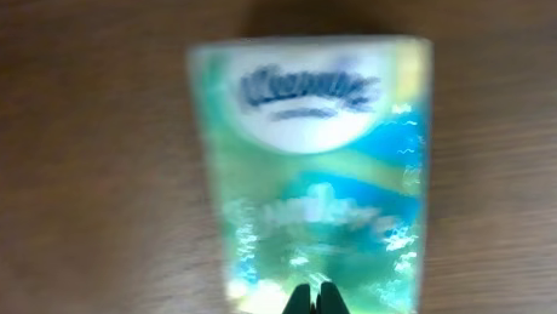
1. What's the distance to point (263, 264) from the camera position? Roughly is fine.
10 centimetres
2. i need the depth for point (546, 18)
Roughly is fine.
10 centimetres
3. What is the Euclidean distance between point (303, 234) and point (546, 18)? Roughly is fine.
8 centimetres
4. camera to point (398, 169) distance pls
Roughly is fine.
9 centimetres
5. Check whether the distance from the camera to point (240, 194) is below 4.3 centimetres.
no
